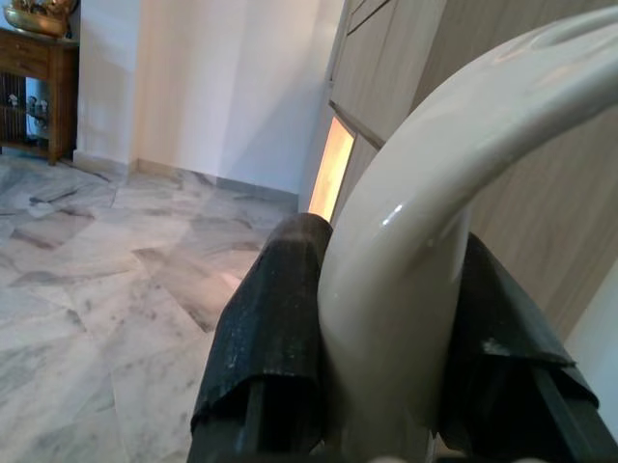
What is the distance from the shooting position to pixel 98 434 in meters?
0.886

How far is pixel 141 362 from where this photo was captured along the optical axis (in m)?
1.099

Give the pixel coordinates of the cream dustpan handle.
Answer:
[415, 242]

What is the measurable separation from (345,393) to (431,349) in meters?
0.015

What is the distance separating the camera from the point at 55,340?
1097 mm

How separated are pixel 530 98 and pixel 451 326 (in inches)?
1.60

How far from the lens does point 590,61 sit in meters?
0.061

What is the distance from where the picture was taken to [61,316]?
1184 mm

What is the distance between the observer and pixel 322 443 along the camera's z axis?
2.54 inches

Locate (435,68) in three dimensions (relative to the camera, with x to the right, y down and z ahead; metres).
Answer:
(0.206, -0.261, 0.638)

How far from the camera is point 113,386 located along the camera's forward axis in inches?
39.54

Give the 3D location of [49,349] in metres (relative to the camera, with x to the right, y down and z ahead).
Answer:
(-0.704, 0.330, 1.061)

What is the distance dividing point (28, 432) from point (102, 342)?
294 mm

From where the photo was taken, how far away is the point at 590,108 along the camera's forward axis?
2.54 inches
